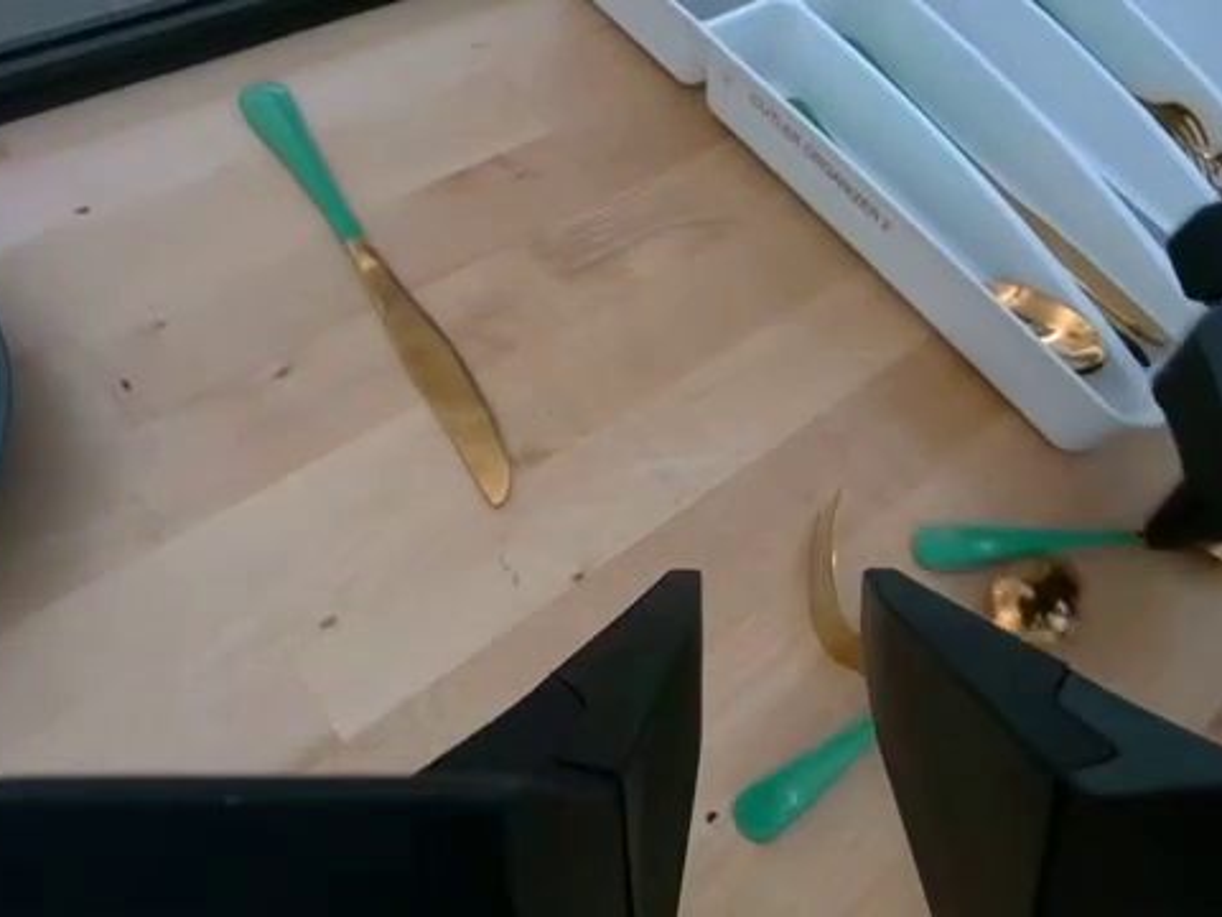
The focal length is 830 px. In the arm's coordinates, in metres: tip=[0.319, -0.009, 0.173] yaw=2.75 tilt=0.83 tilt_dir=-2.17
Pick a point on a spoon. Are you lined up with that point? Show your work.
Spoon: at (1055, 319)
Going straight down, the gripper lands at: (617, 768)
Offset right in the image: about 0.175 m
Offset up in the image: about 0.178 m
Image right, in the arm's axes = (cos(yaw), sin(yaw)) = (cos(2.75), sin(2.75)) = (-0.924, 0.382)
Image up, in the arm's axes = (-sin(yaw), cos(yaw)) = (-0.382, -0.924)
Move = offset right * image right + offset up * image up = 0.175 * (-0.924, 0.382) + 0.178 * (-0.382, -0.924) = (-0.230, -0.098) m
Goal = tip + move = (0.319, -0.009) + (-0.230, -0.098) = (0.089, -0.107) m
Distance to move = sqrt((-0.230)^2 + (-0.098)^2) = 0.250 m
Lined up (within 0.02 m)? 0.250 >= 0.02, so no
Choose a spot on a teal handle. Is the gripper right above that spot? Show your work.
Teal handle: at (268, 103)
Going straight down, the gripper lands at: (617, 768)
Offset right in the image: about -0.166 m
Offset up in the image: about 0.274 m
Image right, in the arm's axes = (cos(yaw), sin(yaw)) = (cos(2.75), sin(2.75)) = (-0.924, 0.382)
Image up, in the arm's axes = (-sin(yaw), cos(yaw)) = (-0.382, -0.924)
Move = offset right * image right + offset up * image up = -0.166 * (-0.924, 0.382) + 0.274 * (-0.382, -0.924) = (0.049, -0.317) m
Goal = tip + move = (0.319, -0.009) + (0.049, -0.317) = (0.368, -0.326) m
Distance to move = sqrt(0.049^2 + (-0.317)^2) = 0.321 m
Lined up (within 0.02 m)? 0.321 >= 0.02, so no
